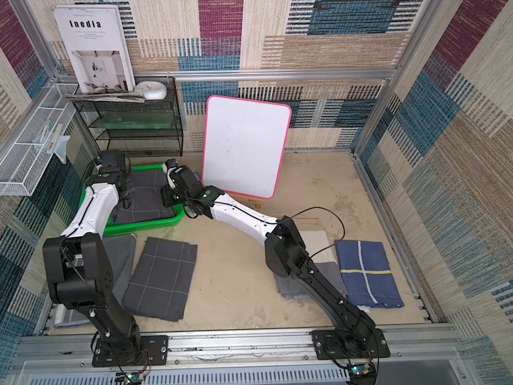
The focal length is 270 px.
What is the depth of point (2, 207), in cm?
71.6
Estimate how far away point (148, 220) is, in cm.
93.1
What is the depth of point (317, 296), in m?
0.65
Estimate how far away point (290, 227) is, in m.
0.65
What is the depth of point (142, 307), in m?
0.81
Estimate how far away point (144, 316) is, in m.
0.80
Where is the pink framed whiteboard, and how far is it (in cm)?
(257, 145), 95.4 cm
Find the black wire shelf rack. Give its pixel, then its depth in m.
(151, 127), 0.953 m
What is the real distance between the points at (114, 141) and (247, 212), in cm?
79.3
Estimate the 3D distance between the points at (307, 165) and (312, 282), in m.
0.65
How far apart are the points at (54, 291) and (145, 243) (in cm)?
47.7
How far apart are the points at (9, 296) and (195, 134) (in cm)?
83.2
